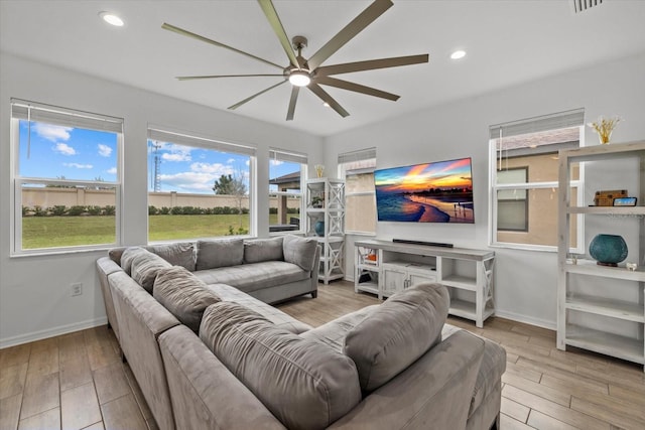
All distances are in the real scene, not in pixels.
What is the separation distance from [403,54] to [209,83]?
2061 millimetres

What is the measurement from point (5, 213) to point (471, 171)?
4.81 metres

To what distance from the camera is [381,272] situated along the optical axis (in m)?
3.88

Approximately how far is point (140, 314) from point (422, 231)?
11.5 ft

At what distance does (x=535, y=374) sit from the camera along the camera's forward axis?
216 cm

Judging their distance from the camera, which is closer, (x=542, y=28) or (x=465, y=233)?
(x=542, y=28)

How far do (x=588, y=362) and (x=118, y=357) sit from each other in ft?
13.0

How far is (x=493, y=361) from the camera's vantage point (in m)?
1.46

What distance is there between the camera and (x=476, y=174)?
3.45 m

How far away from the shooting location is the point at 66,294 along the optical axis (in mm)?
2836

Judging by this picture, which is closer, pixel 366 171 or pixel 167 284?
pixel 167 284

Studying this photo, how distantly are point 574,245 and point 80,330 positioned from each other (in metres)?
5.17

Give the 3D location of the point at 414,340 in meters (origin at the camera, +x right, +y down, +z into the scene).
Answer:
(0.34, 0.46, 1.01)

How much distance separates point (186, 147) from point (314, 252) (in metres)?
2.26

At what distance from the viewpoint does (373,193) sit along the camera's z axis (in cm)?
464

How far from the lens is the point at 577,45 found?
2.35m

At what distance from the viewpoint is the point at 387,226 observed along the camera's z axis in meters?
4.38

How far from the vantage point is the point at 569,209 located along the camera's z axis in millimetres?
2510

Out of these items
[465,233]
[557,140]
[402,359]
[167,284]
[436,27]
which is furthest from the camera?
[465,233]

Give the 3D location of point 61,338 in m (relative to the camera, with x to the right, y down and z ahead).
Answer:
(-2.53, 1.21, 2.71)

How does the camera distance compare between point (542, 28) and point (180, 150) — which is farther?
point (180, 150)

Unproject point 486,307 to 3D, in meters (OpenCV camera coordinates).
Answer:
(1.90, 1.07, 3.22)

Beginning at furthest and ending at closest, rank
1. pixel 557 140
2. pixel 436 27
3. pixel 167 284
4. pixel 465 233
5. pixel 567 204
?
pixel 465 233 → pixel 557 140 → pixel 567 204 → pixel 436 27 → pixel 167 284
